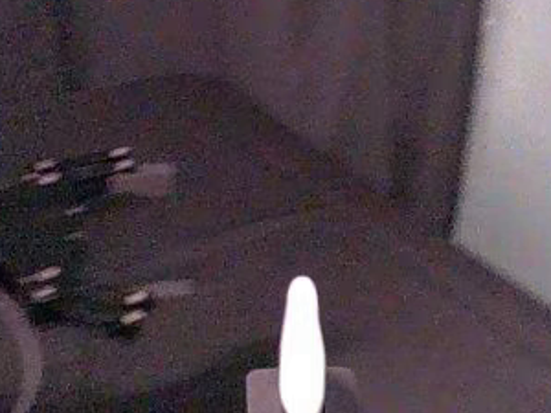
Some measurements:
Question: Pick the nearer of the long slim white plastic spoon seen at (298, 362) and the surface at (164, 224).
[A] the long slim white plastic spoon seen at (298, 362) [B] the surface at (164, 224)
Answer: [A]

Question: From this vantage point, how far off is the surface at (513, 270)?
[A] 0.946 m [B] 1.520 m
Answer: [A]

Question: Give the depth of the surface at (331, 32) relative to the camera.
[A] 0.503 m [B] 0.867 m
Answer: [B]

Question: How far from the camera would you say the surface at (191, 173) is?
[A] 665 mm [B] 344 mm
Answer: [A]

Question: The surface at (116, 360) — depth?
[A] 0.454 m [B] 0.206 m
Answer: [A]

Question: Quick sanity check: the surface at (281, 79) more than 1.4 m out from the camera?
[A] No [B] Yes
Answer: [A]

